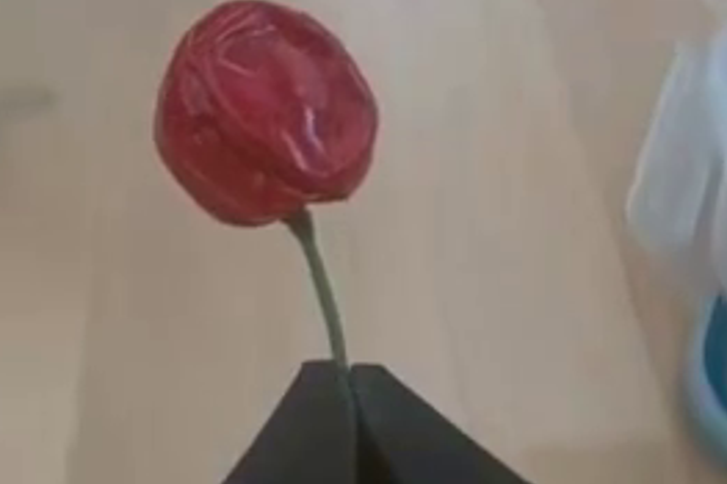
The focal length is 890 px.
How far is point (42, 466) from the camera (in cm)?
21.2
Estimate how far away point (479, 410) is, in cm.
21.0
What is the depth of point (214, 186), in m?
0.10
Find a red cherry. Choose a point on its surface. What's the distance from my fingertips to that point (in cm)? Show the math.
Where the fingertips would meet: pixel (341, 431), depth ≈ 10.9 cm
Red cherry: pixel (263, 114), depth ≈ 10.1 cm
Ahead = object depth - fingertip depth = 10.1 - 10.9 = -0.8 cm
Right of the fingertips ≈ -0.9 cm
Down from the fingertips ≈ -3.7 cm
Straight-line distance = sqrt(ahead^2 + right^2 + down^2) = sqrt((-0.8)^2 + (-0.9)^2 + (-3.7)^2) = 3.9 cm
